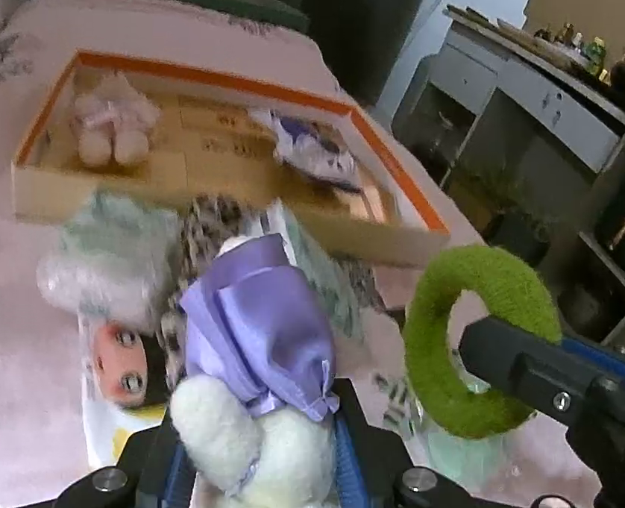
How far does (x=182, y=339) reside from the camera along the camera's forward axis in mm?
162

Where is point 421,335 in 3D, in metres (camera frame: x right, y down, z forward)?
(0.041, 0.030, 0.166)

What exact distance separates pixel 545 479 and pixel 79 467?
0.249m

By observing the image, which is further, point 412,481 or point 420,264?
point 420,264

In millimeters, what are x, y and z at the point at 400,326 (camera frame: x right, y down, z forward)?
(56, 45, 285)

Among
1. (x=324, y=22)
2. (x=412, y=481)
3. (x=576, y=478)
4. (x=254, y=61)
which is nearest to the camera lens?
(x=412, y=481)

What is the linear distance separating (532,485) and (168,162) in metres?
0.323

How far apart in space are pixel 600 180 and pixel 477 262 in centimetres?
126.9

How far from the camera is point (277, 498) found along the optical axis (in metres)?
0.087

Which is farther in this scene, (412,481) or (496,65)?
(496,65)

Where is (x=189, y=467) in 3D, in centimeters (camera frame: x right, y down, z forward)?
(-2.5, 4.5, 8.7)

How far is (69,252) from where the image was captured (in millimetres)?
180

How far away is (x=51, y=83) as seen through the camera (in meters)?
0.368

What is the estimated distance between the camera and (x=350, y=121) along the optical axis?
1.621 ft

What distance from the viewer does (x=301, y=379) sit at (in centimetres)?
9.3

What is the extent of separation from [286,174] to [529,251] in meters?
1.204

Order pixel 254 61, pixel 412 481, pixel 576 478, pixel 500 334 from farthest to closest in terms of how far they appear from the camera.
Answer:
pixel 254 61 → pixel 576 478 → pixel 500 334 → pixel 412 481

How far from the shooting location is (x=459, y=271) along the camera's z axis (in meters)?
0.158

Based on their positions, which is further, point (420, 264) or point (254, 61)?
point (254, 61)

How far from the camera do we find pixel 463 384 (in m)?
0.154

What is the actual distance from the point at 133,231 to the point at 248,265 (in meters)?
0.130

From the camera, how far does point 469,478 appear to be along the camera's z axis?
8.18 inches

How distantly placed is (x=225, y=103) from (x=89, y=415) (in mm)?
364
